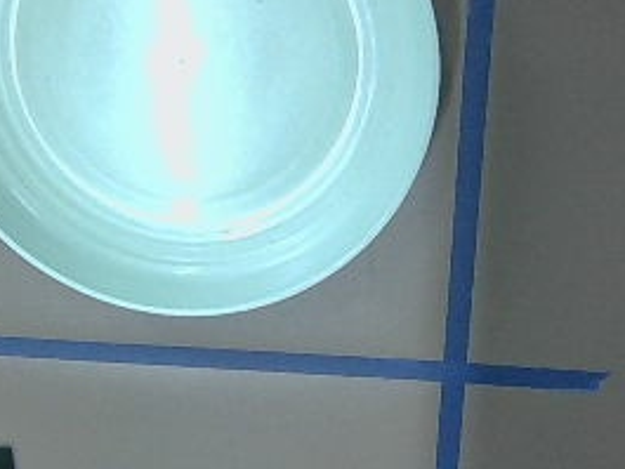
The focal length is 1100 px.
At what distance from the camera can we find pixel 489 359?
0.47 meters

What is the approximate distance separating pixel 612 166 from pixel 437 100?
7.2cm

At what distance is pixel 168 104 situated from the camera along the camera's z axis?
427 millimetres

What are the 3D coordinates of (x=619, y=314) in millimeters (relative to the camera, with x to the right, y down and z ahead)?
(124, 32, 453)

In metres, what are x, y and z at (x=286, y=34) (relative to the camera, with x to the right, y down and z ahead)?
(-0.010, -0.075, 0.412)

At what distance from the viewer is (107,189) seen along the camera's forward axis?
1.444 ft

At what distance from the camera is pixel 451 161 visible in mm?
434

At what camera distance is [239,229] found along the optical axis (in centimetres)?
44.0

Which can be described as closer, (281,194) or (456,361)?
(281,194)

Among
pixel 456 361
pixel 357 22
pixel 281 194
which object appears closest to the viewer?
pixel 357 22

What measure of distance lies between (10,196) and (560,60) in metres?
0.22

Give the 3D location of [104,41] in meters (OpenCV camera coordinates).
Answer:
(-0.080, -0.074, 0.419)

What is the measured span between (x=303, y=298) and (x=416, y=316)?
0.156ft

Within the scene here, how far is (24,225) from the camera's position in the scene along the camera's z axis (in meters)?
0.44

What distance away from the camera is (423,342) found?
0.47 meters

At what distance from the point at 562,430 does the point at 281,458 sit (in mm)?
122

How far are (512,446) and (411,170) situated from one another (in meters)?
0.14

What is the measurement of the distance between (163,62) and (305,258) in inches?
3.69

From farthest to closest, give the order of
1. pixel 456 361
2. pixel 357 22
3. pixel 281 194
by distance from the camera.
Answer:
1. pixel 456 361
2. pixel 281 194
3. pixel 357 22

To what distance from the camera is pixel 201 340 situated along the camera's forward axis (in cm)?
47.5

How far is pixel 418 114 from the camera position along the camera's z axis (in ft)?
1.34

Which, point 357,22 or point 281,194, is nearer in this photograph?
point 357,22

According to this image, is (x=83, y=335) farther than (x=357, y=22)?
Yes
